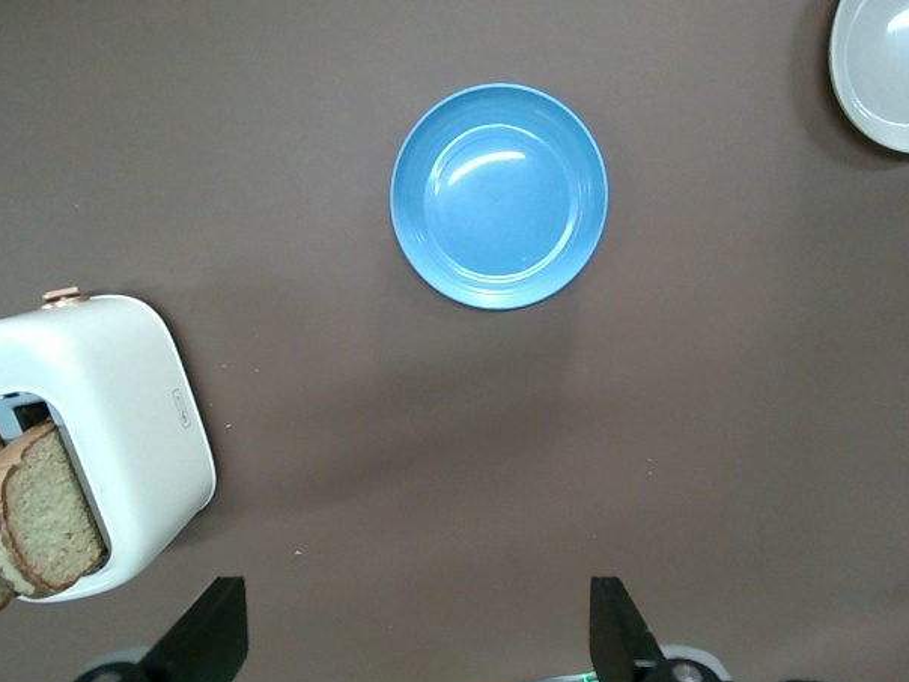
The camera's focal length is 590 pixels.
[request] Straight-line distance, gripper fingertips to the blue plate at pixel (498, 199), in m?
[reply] 0.446 metres.
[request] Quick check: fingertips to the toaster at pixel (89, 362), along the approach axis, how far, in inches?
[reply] 10.9 inches.
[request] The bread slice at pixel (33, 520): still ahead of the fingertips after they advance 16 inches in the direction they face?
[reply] No.
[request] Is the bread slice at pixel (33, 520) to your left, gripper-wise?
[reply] Yes.
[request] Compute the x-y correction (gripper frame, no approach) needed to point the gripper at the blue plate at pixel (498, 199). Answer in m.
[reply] Right 0.048 metres / up 0.186 metres.
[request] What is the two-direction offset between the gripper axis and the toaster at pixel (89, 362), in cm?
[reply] Left 26.9 centimetres / up 4.2 centimetres.
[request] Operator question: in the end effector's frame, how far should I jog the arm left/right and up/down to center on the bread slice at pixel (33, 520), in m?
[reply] Left 0.275 metres / down 0.060 metres.
